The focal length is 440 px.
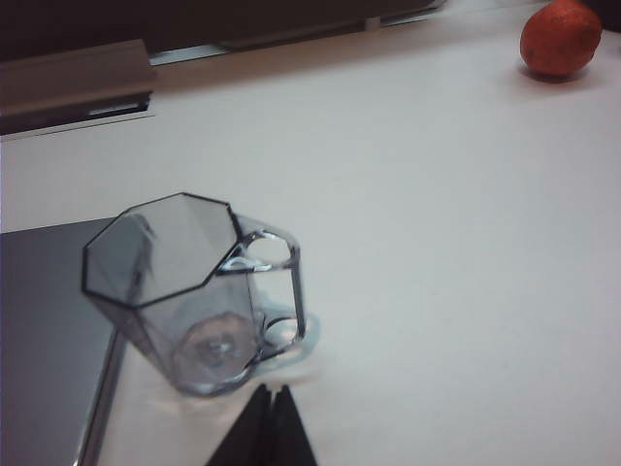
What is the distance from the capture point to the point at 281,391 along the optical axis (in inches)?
9.94

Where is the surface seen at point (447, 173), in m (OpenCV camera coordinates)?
(0.119, -0.053, 0.399)

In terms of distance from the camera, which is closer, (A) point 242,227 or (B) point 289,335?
(A) point 242,227

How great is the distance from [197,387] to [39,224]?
26.1 centimetres

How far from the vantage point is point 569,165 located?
0.39 meters

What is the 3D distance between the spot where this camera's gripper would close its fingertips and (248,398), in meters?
0.18

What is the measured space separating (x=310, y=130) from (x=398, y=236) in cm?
18.7

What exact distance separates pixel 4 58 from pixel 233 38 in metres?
0.32

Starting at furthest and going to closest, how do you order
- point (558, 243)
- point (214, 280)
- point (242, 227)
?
point (558, 243), point (242, 227), point (214, 280)

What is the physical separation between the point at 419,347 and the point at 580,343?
3.75 inches

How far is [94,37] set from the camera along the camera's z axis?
609 mm

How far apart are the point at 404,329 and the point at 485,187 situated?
162 mm

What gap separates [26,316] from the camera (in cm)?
30.7

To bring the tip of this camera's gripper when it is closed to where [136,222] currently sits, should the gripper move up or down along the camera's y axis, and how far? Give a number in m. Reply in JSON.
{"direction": "up", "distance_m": 0.042}

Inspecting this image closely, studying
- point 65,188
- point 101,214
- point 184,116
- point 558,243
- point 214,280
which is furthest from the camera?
point 184,116

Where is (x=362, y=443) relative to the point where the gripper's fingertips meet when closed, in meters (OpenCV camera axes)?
(0.034, 0.077, 0.144)

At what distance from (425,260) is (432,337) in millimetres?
66

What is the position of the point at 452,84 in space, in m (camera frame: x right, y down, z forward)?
(0.159, -0.171, 0.515)

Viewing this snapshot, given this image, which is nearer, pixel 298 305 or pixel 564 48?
pixel 298 305

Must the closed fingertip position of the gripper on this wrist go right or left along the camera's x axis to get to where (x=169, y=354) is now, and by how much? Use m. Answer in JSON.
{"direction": "left", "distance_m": 0.067}

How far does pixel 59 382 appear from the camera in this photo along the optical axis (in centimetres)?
26.6

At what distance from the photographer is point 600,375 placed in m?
0.25

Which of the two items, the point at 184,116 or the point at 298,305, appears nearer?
the point at 298,305

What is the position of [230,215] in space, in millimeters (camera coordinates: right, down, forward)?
(-45, -9, 230)

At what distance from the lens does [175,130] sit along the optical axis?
1.684 ft

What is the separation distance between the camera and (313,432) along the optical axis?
24.7cm

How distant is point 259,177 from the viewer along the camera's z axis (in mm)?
429
